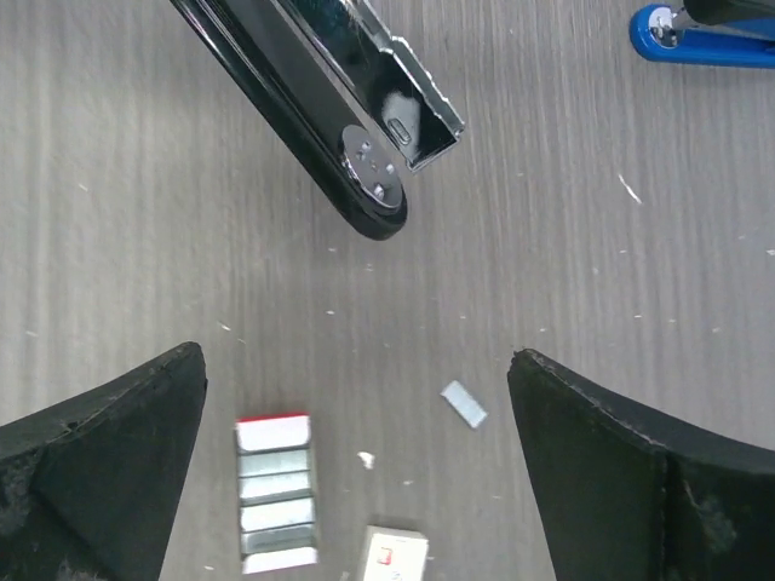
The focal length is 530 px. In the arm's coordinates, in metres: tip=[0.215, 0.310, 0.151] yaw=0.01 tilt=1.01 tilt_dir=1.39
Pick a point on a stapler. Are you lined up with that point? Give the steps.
Stapler: at (725, 41)
Going straight down, the gripper lands at: (286, 358)
Gap right in the image: about 0.294 m
Gap up in the image: about 0.214 m
Image right, in the arm's axes = (cos(yaw), sin(yaw)) = (cos(0.01), sin(0.01)) = (1.000, 0.010)
Image up, in the arm's axes = (-sin(yaw), cos(yaw)) = (-0.010, 1.000)
Move = gap right * image right + gap up * image up = 0.294 * (1.000, 0.010) + 0.214 * (-0.010, 1.000) = (0.292, 0.217) m
Goal = tip + move = (0.215, 0.310) + (0.292, 0.217) = (0.507, 0.527) m
Length of the move = sqrt(0.292^2 + 0.217^2) = 0.364 m
Lined up (within 0.02 m)? 0.364 >= 0.02, so no
